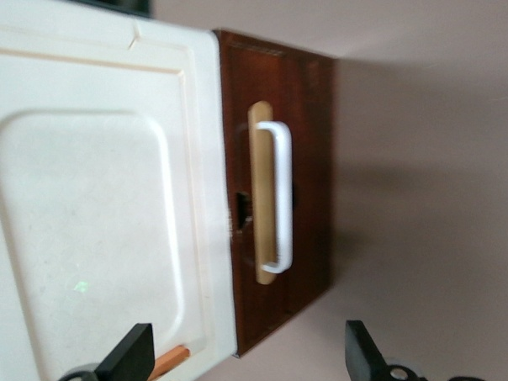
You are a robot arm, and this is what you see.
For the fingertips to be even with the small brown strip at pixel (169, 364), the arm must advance 12cm.
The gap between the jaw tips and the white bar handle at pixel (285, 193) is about 20cm.
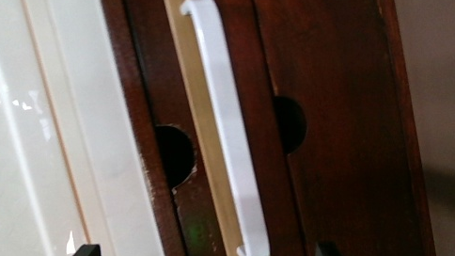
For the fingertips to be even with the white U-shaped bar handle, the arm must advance 5cm.
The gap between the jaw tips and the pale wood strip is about 10cm.
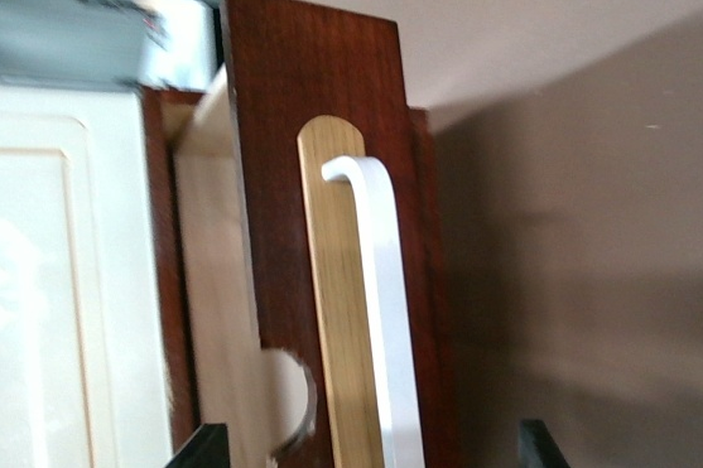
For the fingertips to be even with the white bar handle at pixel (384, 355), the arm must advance 1cm.
